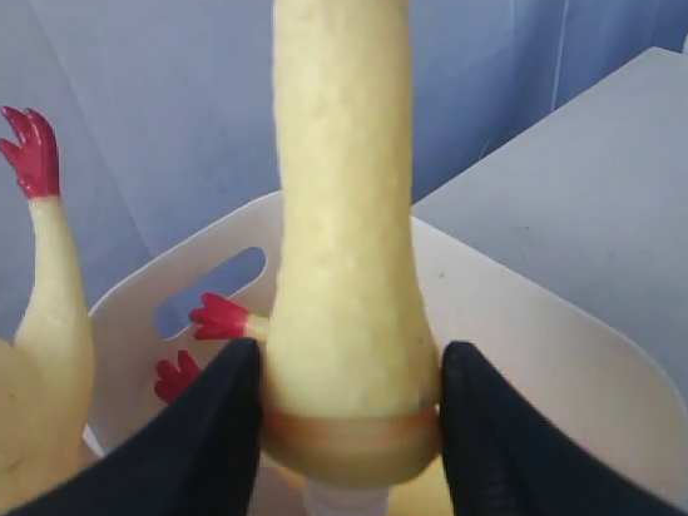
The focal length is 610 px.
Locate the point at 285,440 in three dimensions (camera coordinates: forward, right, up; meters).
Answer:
(0.108, -0.010, -0.031)

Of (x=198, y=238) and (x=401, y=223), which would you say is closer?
(x=401, y=223)

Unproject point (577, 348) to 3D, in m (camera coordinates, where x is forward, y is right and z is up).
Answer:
(0.282, 0.105, -0.041)

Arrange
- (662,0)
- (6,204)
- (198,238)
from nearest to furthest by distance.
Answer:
(198,238) < (6,204) < (662,0)

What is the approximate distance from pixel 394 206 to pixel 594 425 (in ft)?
0.740

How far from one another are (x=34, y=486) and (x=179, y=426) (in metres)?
0.158

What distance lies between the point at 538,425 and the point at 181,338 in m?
0.285

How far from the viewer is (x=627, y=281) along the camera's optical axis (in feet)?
1.547

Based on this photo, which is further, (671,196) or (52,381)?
(671,196)

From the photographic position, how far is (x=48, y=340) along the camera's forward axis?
23.8 centimetres

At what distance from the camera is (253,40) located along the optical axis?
49.2 cm

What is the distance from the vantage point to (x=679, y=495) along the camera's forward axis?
21.3cm

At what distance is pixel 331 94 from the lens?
0.104 meters

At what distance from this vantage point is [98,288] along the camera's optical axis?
0.533m

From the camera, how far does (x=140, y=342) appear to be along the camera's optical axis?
0.332 meters

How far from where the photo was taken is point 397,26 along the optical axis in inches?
4.27

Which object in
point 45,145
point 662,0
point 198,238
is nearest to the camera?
point 45,145

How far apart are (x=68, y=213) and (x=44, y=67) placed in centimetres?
11.6

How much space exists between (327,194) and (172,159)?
1.403 ft

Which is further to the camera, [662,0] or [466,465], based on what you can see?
[662,0]

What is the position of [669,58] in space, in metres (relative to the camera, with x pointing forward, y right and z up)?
(0.706, 0.376, 0.231)

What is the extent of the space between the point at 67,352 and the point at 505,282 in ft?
0.633

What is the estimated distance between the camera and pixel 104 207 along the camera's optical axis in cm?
49.3
